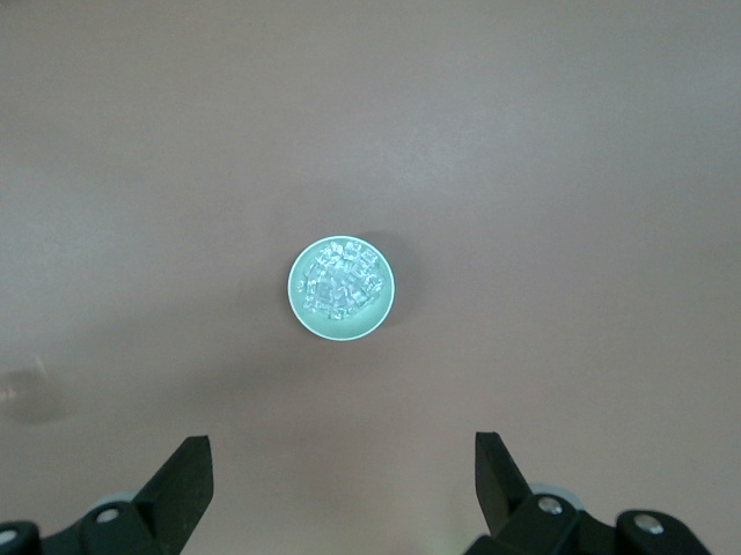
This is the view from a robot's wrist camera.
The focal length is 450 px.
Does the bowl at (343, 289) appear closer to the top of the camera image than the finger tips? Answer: Yes.
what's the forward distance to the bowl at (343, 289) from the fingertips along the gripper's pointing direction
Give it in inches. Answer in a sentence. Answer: Ignoring sideways offset, the bowl is ahead of the fingertips along the gripper's pointing direction by 17.1 inches.
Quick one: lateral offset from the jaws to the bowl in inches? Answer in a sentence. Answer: The left-right offset of the bowl with respect to the end effector is 1.0 inches to the left.
